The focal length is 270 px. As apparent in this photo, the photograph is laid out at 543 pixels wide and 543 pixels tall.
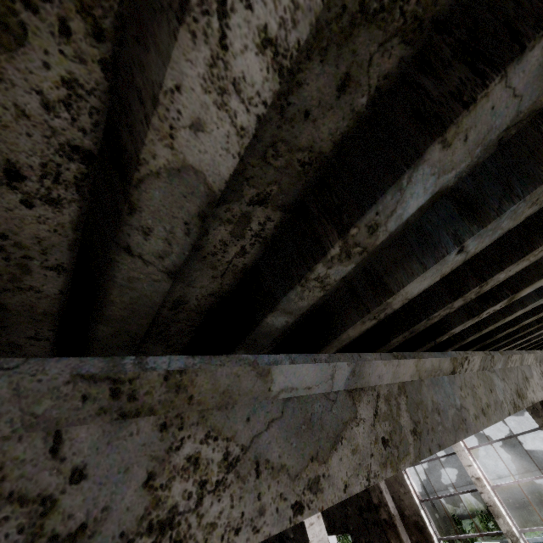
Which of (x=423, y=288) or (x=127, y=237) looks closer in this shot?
(x=127, y=237)

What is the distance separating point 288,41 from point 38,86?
43 cm

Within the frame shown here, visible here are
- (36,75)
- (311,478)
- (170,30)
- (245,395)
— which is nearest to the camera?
(170,30)

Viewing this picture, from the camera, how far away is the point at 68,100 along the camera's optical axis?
49 cm

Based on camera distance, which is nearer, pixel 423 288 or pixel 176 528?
pixel 176 528

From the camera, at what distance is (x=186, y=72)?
0.38m

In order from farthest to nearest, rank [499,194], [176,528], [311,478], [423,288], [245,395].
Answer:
[423,288] > [499,194] > [311,478] > [245,395] > [176,528]

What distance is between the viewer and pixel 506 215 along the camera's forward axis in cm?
91

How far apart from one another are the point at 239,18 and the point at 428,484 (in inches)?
863

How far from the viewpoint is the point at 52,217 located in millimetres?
652

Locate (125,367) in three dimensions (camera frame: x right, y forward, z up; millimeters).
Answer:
(-308, 572, -203)

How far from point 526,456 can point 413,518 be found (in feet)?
32.9

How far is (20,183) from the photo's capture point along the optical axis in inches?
22.7

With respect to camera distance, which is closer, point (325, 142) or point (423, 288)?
point (325, 142)

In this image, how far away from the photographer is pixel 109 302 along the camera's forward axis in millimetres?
690

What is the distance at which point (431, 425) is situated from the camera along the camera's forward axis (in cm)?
128

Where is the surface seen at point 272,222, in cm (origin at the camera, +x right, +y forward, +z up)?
(0, 87, 16)

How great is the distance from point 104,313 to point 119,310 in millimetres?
36

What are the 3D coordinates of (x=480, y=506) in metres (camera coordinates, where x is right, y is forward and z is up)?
(10.61, 13.77, -11.94)

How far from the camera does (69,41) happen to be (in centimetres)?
44

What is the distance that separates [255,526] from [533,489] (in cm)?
1926

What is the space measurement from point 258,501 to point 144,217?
74 cm

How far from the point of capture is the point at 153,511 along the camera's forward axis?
1.84ft
